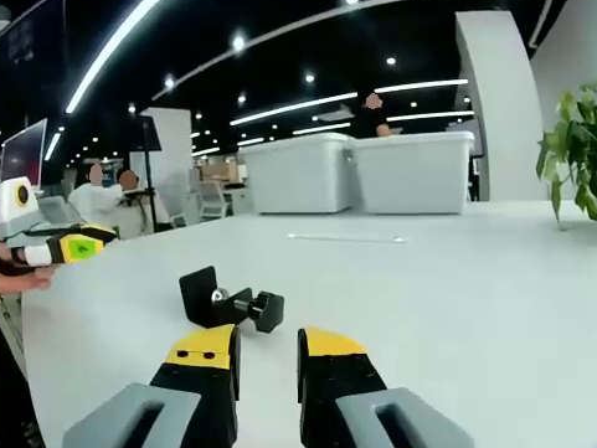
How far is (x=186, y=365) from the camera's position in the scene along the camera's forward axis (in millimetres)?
73

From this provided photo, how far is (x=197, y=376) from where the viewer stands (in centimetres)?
6.9

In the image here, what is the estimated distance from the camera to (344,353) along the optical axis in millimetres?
83

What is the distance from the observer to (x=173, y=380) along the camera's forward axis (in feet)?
0.21

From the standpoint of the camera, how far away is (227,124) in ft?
13.23

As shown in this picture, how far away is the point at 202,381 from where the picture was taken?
0.07m

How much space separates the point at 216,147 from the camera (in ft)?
13.90

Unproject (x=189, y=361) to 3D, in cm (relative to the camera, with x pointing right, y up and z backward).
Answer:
(-3.6, -4.8, -7.6)

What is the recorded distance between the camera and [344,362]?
0.08 meters

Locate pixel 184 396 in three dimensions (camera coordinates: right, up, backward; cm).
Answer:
(-2.9, -4.9, -5.6)

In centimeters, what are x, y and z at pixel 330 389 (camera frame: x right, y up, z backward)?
(1.1, -4.8, -6.5)

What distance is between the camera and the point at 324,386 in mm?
67
